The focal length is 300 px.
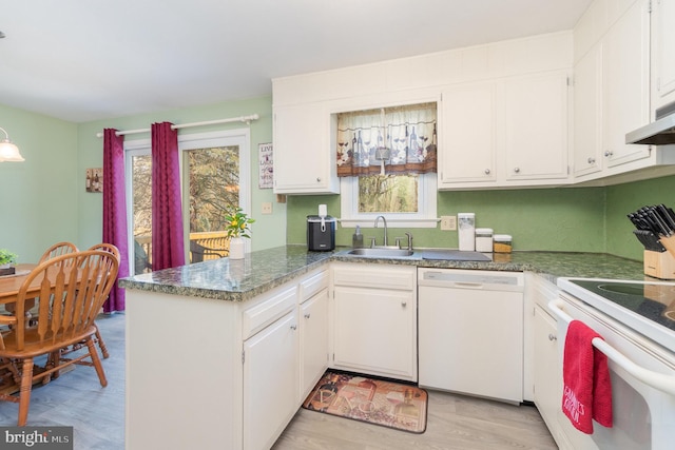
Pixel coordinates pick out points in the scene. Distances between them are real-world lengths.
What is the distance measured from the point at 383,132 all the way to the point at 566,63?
49.6 inches

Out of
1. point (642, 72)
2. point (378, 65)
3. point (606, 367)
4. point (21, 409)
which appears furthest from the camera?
point (378, 65)

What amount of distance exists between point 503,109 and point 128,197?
4037 mm

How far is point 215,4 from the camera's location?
67.6 inches

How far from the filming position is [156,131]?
324 cm

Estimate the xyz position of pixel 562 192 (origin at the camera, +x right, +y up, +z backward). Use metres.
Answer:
(1.65, 0.24, -2.23)

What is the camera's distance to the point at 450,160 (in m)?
2.20

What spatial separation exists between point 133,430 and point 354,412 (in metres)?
1.10

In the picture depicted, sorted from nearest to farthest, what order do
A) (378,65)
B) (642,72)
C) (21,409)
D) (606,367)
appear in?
(606,367) → (642,72) → (21,409) → (378,65)

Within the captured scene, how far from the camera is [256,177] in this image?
310 centimetres

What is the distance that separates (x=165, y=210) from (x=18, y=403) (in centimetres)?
186

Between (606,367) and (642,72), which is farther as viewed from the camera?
(642,72)

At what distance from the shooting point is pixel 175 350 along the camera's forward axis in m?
1.26

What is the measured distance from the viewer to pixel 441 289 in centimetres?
191

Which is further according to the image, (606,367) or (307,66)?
(307,66)

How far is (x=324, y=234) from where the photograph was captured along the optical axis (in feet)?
7.79

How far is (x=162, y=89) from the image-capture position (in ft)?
9.32

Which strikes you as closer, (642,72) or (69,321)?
(642,72)

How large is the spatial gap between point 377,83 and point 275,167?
1056 millimetres

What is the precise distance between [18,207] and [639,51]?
5.20 m

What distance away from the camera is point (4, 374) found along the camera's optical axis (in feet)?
6.81

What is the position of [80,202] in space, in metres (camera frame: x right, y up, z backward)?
(-3.24, 0.28, -3.85)

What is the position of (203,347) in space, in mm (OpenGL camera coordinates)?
(-540, -491, -1225)
